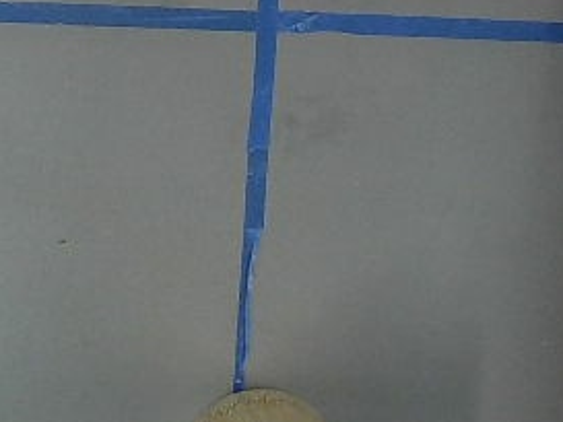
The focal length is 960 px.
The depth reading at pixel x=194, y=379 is 48.3 cm.
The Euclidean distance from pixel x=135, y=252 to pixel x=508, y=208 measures 18.7 cm.
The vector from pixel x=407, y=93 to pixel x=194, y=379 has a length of 17.6 cm.
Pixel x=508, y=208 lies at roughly 49.3 cm from the camera.
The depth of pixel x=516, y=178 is 49.0 cm.
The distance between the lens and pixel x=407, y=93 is 46.9 cm.
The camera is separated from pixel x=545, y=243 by 50.1 cm.
